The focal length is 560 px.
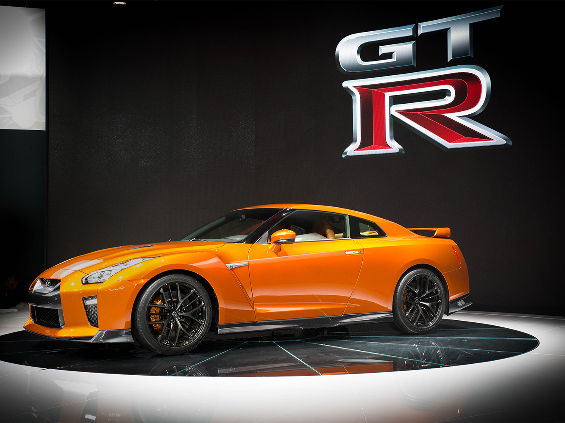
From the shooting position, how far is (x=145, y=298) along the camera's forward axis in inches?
164

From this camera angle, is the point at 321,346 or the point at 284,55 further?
the point at 284,55

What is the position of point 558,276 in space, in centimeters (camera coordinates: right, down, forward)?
(333, 78, 669)

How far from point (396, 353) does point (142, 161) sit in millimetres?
5427

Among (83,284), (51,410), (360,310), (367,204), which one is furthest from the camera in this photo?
(367,204)

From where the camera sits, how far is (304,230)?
5210 millimetres

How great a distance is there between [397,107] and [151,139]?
12.2ft

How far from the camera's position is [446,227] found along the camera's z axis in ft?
20.9

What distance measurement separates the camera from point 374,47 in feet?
25.2

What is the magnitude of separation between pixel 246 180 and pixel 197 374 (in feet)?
15.2

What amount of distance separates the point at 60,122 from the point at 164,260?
17.5 feet

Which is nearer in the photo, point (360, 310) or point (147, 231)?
point (360, 310)

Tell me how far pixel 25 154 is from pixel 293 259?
551 centimetres

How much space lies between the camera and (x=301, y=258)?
479 cm

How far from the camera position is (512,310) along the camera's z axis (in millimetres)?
6957

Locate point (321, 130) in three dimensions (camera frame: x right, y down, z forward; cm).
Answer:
(56, -116, 789)

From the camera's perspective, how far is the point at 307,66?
7.98 metres

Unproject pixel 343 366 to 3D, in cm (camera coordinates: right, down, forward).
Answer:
(44, 112, 401)

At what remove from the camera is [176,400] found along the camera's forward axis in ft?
10.5

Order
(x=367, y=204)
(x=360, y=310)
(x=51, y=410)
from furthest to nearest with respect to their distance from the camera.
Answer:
(x=367, y=204) → (x=360, y=310) → (x=51, y=410)

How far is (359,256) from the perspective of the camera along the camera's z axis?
508 cm

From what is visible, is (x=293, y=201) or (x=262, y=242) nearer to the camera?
(x=262, y=242)

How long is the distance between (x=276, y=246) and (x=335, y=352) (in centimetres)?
100
